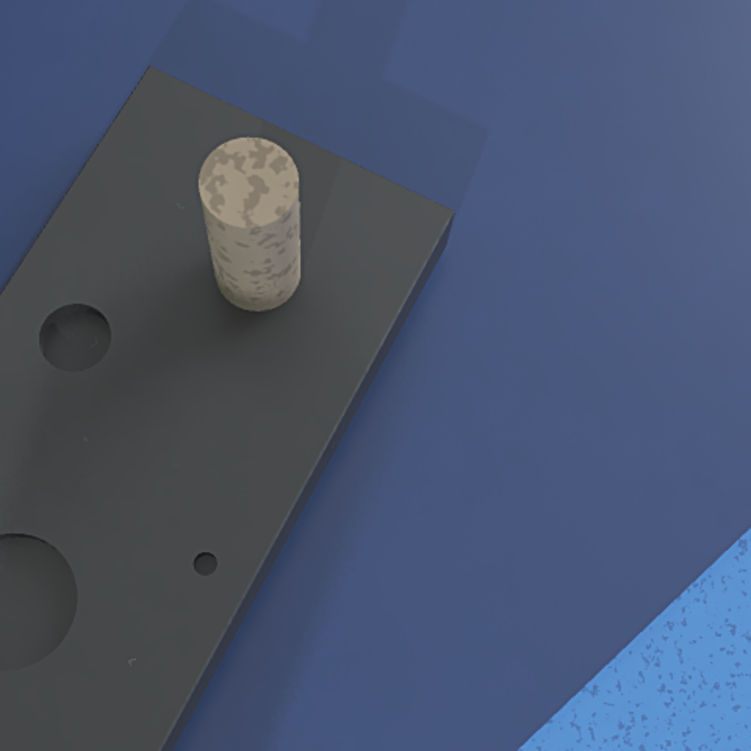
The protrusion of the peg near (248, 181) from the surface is 5 cm.
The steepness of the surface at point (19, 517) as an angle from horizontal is 0°.
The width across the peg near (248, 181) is 2 cm.
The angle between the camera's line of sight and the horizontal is 72°.
